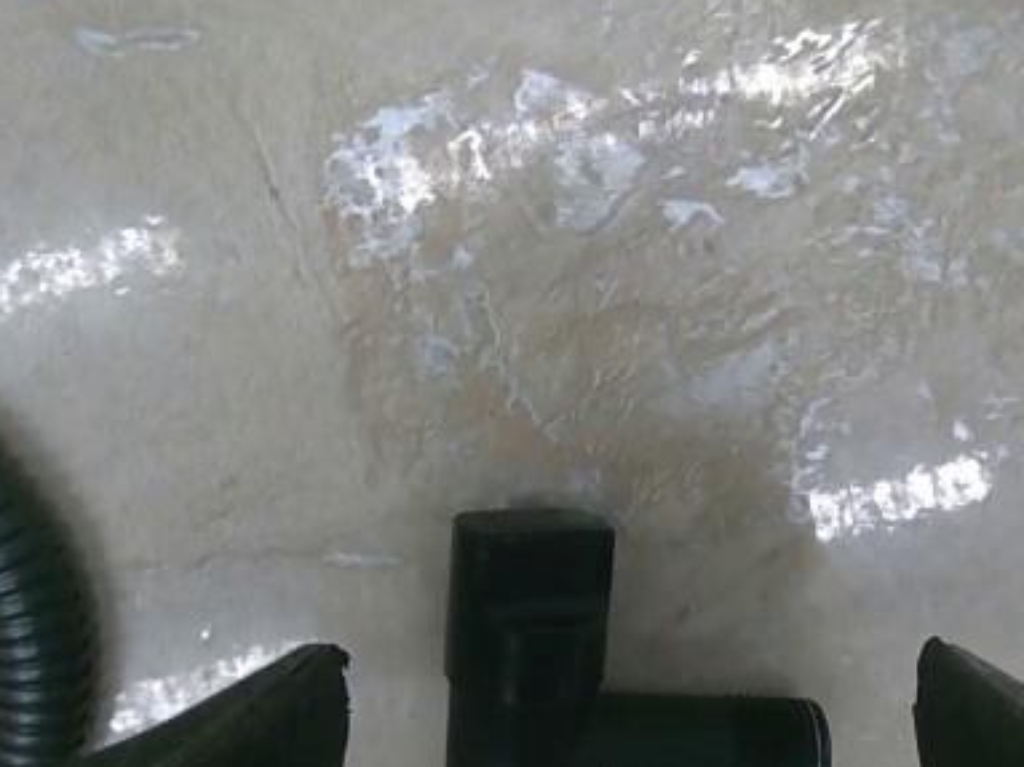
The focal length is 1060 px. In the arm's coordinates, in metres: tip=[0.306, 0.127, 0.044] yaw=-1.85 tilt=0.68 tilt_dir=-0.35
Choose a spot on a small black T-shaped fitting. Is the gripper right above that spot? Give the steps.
Small black T-shaped fitting: pixel (544, 752)
Spot straight below the gripper: (620, 609)
Gap right in the picture: about -0.012 m
Gap up in the picture: about -0.018 m
Picture right, in the arm's axes = (cos(yaw), sin(yaw)) = (cos(-1.85), sin(-1.85)) = (-0.276, -0.961)
Picture up, in the arm's axes = (-sin(yaw), cos(yaw)) = (0.961, -0.276)
Move = gap right * picture right + gap up * picture up = -0.012 * (-0.276, -0.961) + (-0.018) * (0.961, -0.276) = (-0.014, 0.017) m
Target = tip + move = (0.306, 0.127) + (-0.014, 0.017) = (0.292, 0.144) m
Distance to move = sqrt((-0.014)^2 + 0.017^2) = 0.022 m
Lined up (within 0.02 m)? 0.022 >= 0.02, so no
